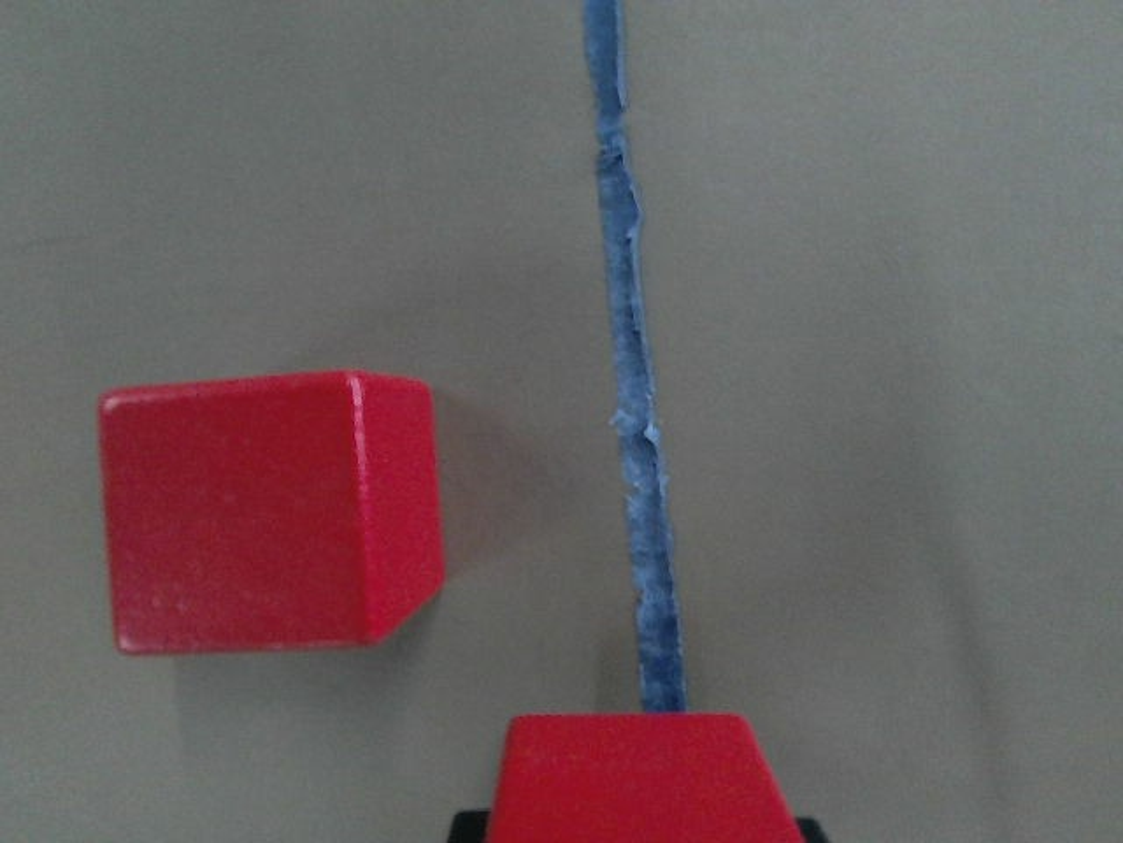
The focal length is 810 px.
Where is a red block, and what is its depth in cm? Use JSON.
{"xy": [274, 513], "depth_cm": 14.1}
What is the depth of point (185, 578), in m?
0.143
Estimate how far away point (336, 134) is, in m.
0.191
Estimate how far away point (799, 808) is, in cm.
18.2
